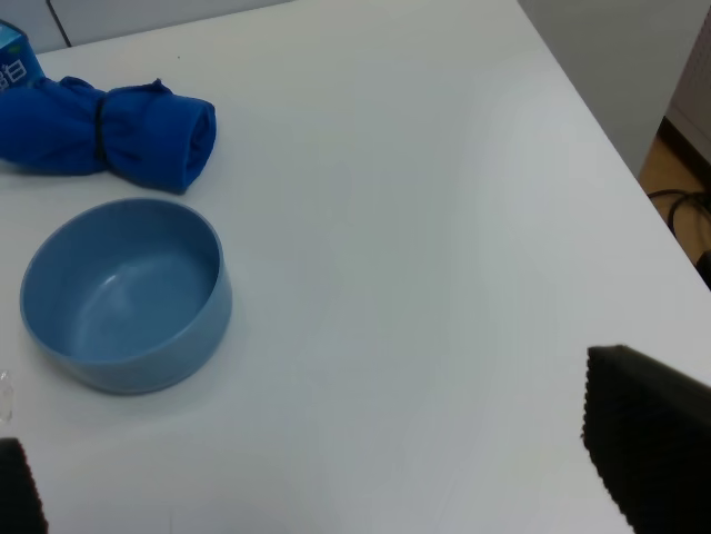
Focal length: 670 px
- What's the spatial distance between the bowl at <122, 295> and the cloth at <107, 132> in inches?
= 5.6
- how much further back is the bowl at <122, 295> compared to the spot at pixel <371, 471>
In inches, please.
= 3.2
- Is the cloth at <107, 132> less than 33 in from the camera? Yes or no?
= yes
